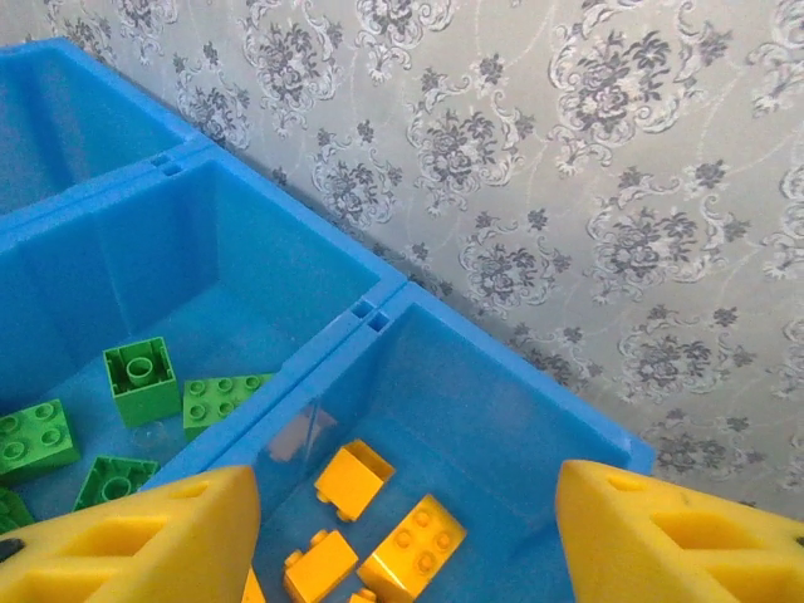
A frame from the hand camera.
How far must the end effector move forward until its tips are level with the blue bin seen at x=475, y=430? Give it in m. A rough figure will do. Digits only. 0.16
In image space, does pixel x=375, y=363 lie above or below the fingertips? above
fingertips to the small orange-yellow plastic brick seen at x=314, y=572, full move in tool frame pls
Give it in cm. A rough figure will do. 4 to the left / 15 down / 9 forward
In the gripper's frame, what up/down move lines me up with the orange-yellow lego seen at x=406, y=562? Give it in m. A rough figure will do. 0.17 down
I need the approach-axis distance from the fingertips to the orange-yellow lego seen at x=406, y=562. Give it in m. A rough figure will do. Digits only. 0.11
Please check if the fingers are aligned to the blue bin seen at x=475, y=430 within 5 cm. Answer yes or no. no
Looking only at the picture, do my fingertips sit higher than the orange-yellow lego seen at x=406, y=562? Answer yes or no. yes
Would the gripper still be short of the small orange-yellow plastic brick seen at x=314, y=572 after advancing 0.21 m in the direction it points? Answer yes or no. no
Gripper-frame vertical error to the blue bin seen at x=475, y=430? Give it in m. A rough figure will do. 0.12 down
